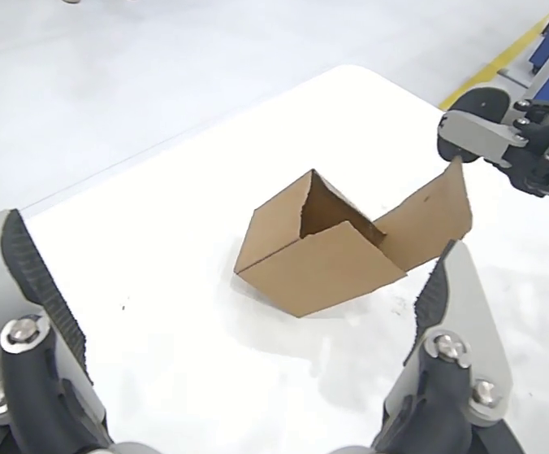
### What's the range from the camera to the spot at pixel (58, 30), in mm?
1812

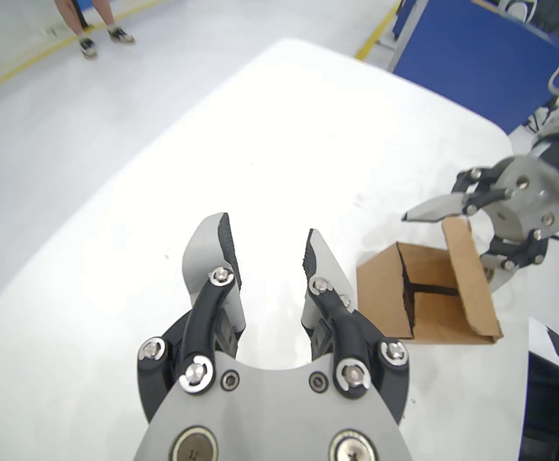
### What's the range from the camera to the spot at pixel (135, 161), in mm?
296

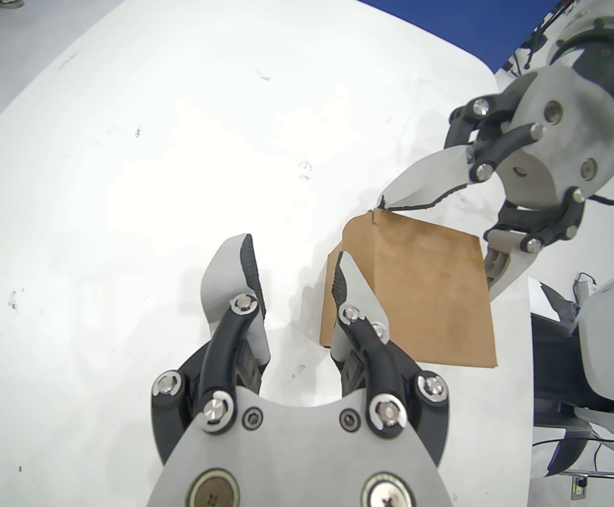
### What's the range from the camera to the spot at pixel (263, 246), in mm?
204

